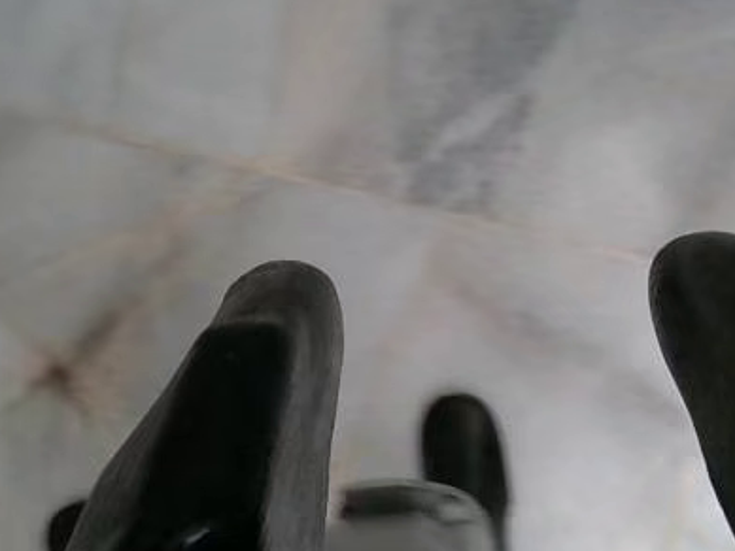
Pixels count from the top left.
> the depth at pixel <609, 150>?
63.3 cm
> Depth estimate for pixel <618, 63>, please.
63.8 cm
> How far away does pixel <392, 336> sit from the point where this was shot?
64.4 cm
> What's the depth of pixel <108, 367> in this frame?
67.6 cm
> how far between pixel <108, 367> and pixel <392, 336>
24.9 cm
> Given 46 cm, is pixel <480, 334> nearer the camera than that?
no
